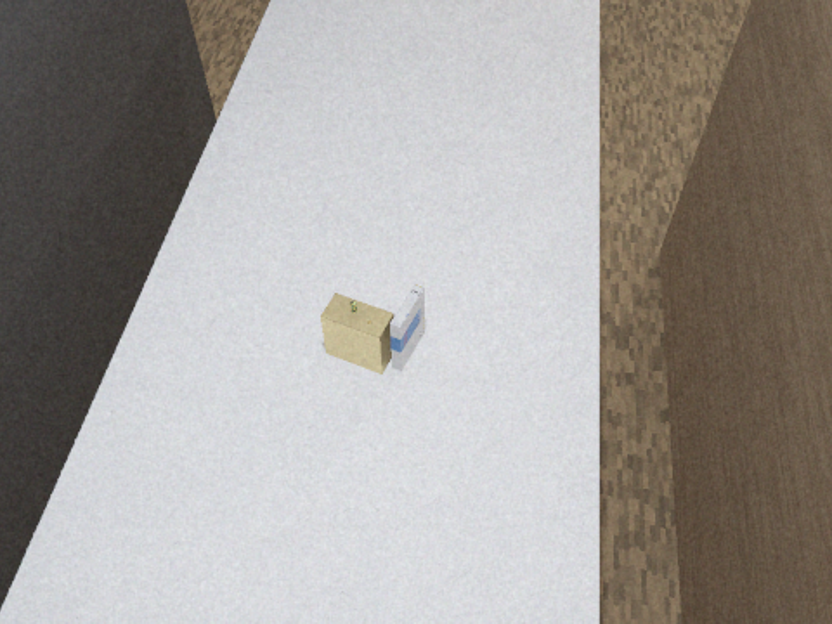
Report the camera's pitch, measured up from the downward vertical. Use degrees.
approximately 37 deg
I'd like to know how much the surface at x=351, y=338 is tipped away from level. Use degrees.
approximately 90 deg
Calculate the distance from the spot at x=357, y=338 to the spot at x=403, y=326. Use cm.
approximately 5cm
